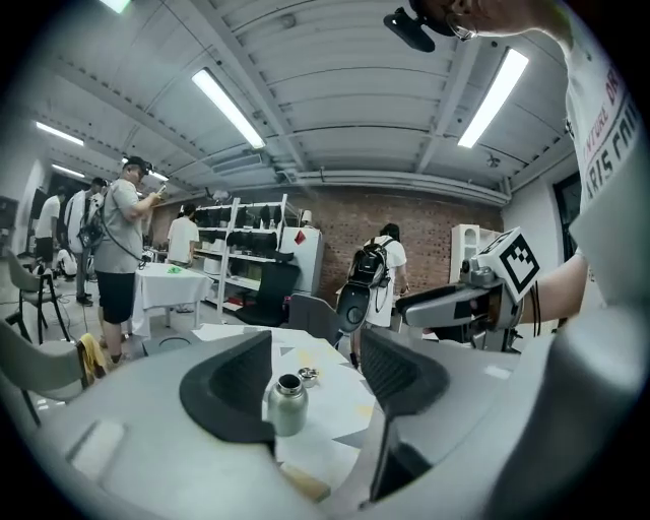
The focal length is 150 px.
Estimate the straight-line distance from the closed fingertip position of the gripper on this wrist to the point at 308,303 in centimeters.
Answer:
100.6

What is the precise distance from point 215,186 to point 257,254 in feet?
8.74

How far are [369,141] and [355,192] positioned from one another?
0.90 metres

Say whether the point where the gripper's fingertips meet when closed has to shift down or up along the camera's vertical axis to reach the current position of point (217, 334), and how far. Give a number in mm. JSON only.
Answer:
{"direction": "down", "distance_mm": 253}

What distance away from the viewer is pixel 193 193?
12.083 ft

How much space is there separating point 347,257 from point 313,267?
2.601 ft

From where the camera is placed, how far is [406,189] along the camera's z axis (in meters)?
2.38

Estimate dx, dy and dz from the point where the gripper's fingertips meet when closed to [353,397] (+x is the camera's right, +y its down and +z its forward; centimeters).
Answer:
(7.7, 30.8, 19.4)

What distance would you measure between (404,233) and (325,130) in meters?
2.01

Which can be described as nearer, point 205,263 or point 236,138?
point 236,138

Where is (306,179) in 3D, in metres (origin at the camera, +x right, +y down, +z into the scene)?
(-0.262, -1.397, 2.575)

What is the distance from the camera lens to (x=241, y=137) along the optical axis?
198.9cm

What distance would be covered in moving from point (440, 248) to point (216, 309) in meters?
4.08

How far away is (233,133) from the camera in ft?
6.15

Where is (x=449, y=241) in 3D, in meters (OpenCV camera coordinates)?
(2.219, -0.266, 2.175)

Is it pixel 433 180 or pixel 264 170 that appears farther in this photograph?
pixel 264 170

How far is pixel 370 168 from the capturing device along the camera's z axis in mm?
2563

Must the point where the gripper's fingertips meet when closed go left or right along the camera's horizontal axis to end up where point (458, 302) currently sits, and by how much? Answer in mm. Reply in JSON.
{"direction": "right", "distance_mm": 128}

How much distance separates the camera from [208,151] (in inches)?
89.53

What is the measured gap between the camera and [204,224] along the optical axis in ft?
8.60

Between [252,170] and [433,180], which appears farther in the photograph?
[252,170]

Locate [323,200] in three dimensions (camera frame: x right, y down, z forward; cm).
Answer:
(5.0, -105.2, 276.2)

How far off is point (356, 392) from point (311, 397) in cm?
12.3

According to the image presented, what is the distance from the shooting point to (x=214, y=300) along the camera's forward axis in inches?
93.83

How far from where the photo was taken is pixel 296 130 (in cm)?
188.6
